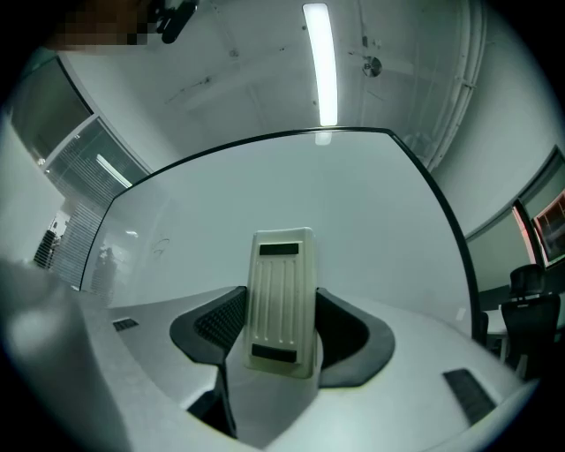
Could you estimate how far the surface at column 335, row 119 is from the camera?
Answer: roughly 1146 mm
What is the range offset of the surface at column 403, row 184 behind the surface at column 266, row 341?
Answer: roughly 73 mm
Who's farther from the camera here, the surface at column 304, row 289 or the surface at column 394, row 199?
Answer: the surface at column 394, row 199
Please give distance of the surface at column 398, row 233 from the surface at column 266, row 341.
Answer: roughly 160 mm
Give me the depth of the surface at column 353, row 209.
Answer: roughly 143 mm
Could you estimate how far the surface at column 398, row 233 is from the camera?
Answer: roughly 118 mm
